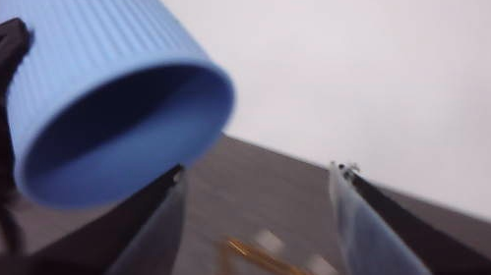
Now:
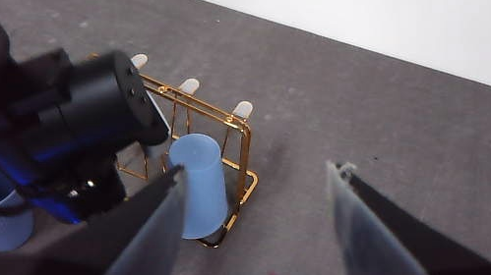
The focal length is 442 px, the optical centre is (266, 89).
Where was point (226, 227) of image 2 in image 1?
out of view
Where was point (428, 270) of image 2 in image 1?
on the gripper
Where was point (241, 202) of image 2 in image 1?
out of view
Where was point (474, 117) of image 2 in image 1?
out of view
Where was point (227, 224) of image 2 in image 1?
out of view
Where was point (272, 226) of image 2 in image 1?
out of view
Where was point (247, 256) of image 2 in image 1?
out of view
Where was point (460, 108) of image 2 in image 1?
out of view
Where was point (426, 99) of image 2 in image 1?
out of view
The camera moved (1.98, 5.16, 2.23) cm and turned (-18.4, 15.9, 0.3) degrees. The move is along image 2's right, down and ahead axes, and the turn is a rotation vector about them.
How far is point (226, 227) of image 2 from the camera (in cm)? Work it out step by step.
Same point in image 1: out of view, so can't triangulate
Depth ≈ 57.4 cm
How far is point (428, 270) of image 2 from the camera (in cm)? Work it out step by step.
Same point in image 1: it moves with the camera, so can't triangulate
Depth ≈ 7.7 cm
